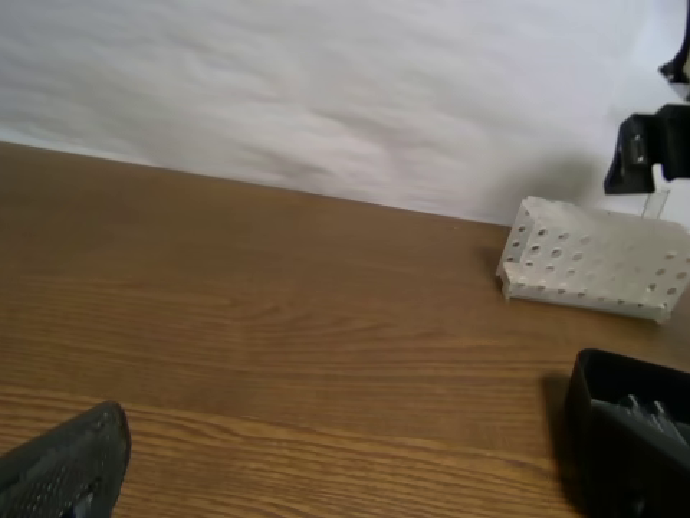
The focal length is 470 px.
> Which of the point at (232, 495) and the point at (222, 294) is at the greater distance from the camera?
the point at (222, 294)
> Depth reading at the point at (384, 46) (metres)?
0.547 metres
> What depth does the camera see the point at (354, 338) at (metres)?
0.390 metres
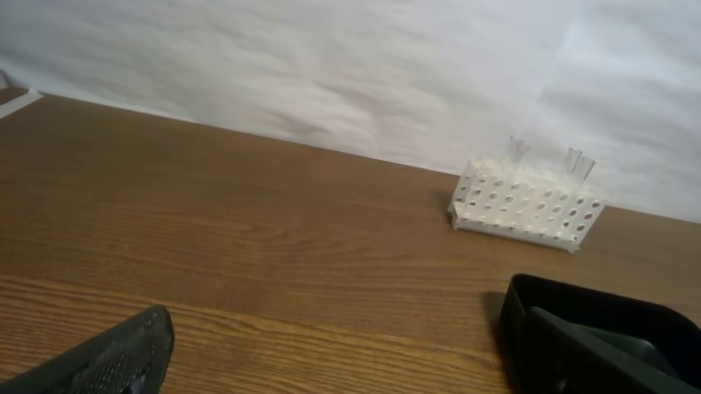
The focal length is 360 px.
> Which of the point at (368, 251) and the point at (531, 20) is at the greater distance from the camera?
the point at (531, 20)
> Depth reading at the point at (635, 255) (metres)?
0.519 metres
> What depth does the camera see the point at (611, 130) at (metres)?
0.594 metres
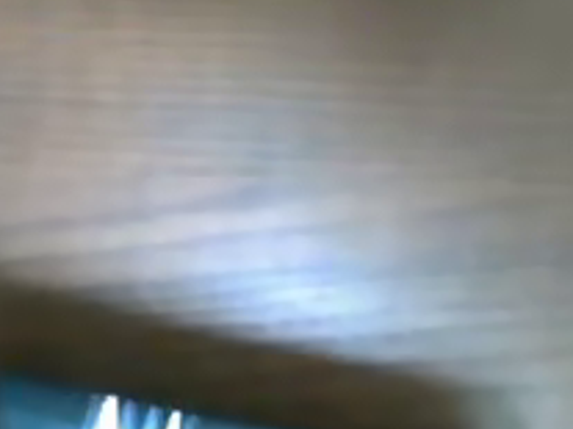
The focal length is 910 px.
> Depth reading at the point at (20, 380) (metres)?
0.278 metres
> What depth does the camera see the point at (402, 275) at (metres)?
0.268 metres
